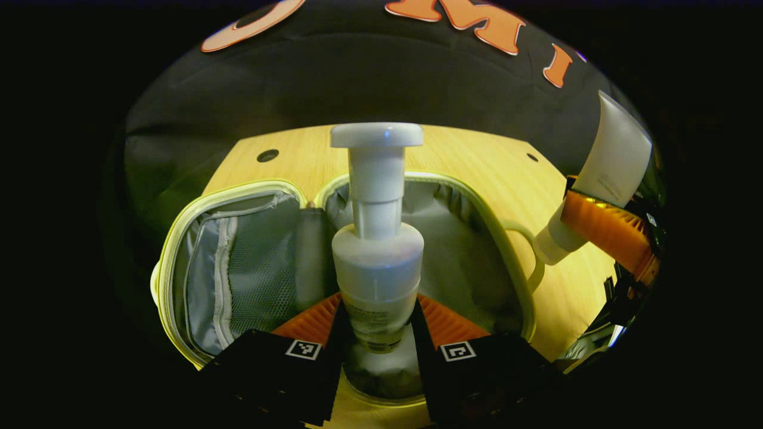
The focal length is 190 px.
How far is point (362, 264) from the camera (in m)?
0.083
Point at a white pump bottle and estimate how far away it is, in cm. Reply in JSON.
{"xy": [377, 245], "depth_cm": 8.8}
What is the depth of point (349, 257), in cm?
8.5
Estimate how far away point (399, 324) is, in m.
0.107
